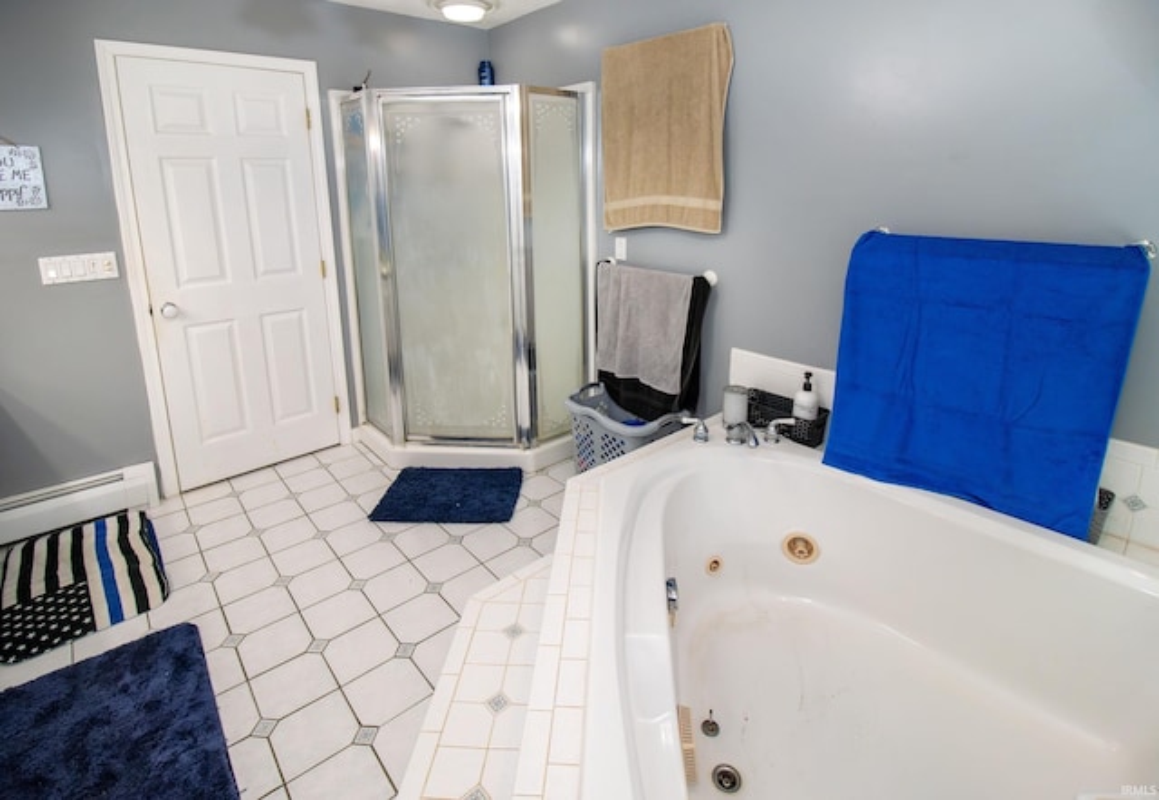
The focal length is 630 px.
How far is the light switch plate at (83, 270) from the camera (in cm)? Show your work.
Endpoints: (39, 272), (118, 264)
Actual size ≈ 32.6 cm
Size in pixels = sqrt((118 - 39)^2 + (272 - 264)^2) = 79 px
Depth = focal length * actual size / size in pixels = 630 * 32.6 / 79 = 260.0 cm
